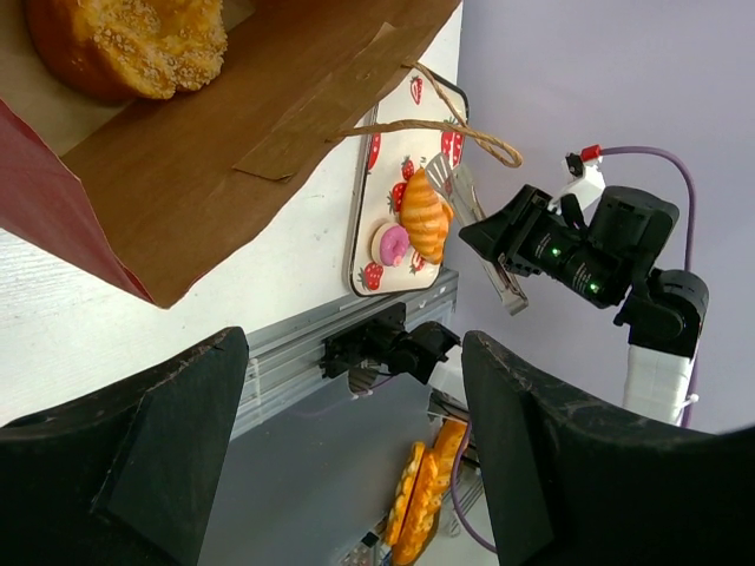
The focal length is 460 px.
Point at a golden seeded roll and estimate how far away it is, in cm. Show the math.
Location: (129, 41)
Edge pixels: (37, 51), (224, 51)
Size in the image = 224 - 37 = 187 px
True size ~ 13.0 cm
Depth = focal length * true size / size in the image = 460 * 13.0 / 187 = 32.0 cm
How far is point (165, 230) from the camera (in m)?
0.222
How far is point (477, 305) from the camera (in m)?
0.973
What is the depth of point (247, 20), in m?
0.436
